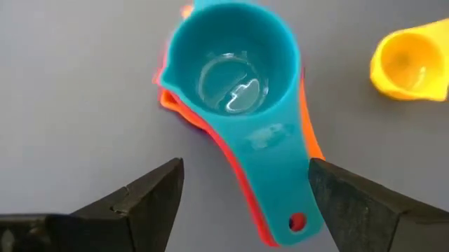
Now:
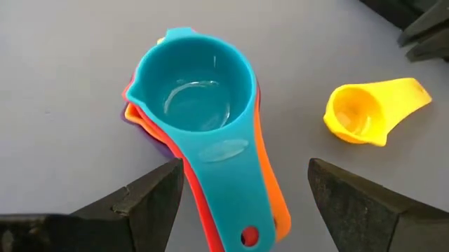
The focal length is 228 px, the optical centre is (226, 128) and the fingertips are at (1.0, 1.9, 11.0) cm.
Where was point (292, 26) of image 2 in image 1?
out of view
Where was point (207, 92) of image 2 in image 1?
[243, 67]
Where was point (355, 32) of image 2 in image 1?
out of view
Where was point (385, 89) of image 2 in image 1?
[445, 31]
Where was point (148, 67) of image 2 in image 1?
[178, 45]
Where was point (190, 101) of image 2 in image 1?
[226, 78]
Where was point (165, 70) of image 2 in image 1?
[194, 45]
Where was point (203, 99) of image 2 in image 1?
[240, 75]
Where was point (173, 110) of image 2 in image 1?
[208, 90]
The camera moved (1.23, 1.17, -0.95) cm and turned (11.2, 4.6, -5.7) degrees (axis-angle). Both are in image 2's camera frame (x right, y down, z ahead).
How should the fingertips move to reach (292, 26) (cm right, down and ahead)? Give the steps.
Same point in image 1: out of view, so can't triangulate
Depth by eye ≈ 21.8 cm
Right of the camera = (x - centre x) * depth / focal length = (292 - 226) * 21.8 / 228 = 6.3 cm
Down from the camera = (y - centre y) * depth / focal length = (26 - 128) * 21.8 / 228 = -9.8 cm
From the fingertips = (right, down, depth) - fingertips = (6.3, -9.8, 21.8) - (1.0, 1.9, 11.0) = (5.3, -11.7, 10.8) cm
Between the fingers? no
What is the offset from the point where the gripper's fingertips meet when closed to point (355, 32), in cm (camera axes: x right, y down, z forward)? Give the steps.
Same point in image 1: out of view, so can't triangulate
Depth by eye ≈ 22.1 cm
Right of the camera ≈ 12.7 cm
Down from the camera ≈ -9.4 cm
From the fingertips = (right, down, depth) - fingertips = (12.7, -9.4, 22.1) - (1.0, 1.9, 11.0) = (11.7, -11.3, 11.1) cm
Between the fingers? no
